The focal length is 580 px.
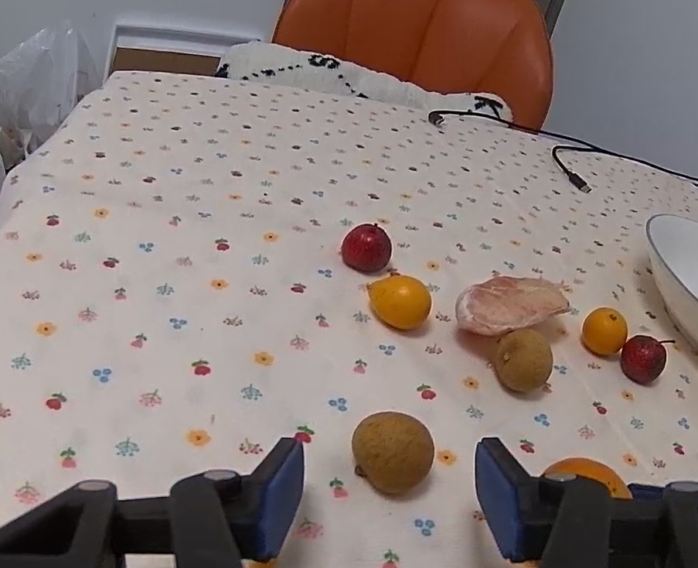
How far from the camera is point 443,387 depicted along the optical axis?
0.784 feet

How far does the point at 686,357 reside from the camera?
309mm

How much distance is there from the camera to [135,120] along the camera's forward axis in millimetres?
399

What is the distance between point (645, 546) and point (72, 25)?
1697 millimetres

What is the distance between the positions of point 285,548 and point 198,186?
0.232m

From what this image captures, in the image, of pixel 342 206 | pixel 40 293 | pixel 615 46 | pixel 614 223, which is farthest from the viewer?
pixel 615 46

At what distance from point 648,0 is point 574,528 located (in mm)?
1729

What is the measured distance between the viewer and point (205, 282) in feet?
0.856

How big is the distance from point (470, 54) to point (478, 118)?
398mm

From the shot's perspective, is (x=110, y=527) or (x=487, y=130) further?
(x=487, y=130)

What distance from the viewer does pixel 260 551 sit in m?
0.103

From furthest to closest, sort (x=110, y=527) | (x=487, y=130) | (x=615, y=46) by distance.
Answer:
(x=615, y=46) → (x=487, y=130) → (x=110, y=527)

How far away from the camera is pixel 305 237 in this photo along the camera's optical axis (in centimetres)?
30.8

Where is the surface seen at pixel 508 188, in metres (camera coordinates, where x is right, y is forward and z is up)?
(0.131, 0.460, 0.080)

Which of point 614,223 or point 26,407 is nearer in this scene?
point 26,407

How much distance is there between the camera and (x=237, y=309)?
249 mm

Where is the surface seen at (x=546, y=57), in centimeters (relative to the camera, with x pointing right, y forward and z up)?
(33.2, 89.8, 39.4)

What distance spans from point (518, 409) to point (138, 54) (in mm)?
1612

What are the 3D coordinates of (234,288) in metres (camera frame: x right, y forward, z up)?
(-0.052, 0.261, -0.002)

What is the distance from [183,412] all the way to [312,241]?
137 millimetres

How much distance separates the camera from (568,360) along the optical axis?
10.98 inches

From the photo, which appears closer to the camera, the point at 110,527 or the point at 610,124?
the point at 110,527

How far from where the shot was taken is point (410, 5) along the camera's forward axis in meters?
0.949
